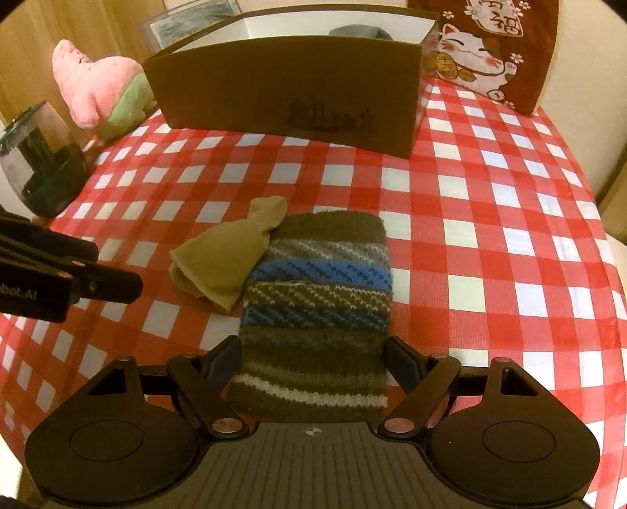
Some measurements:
| depth at the striped knitted sock near (317, 309) | 6.7 inches |
| how much farther the brown box near (290, 98) is than point (504, 243) | 2.0 inches |
| sensor-to-red-and-white checked tablecloth near (489, 219) distance | 8.6 inches |
| shallower of point (84, 266) and point (110, 59) | Point (84, 266) |
| Distance (the striped knitted sock near (317, 309), the lucky-cat cushion near (489, 54)) | 16.6 inches |
| estimated 3D distance, the pink plush toy near (102, 93) to the red-and-white checked tablecloth near (489, 219) | 21.0 inches |
| the pink plush toy near (102, 93) observed depth | 11.8 inches |
| camera-to-lucky-cat cushion near (489, 54) distance | 10.6 inches |
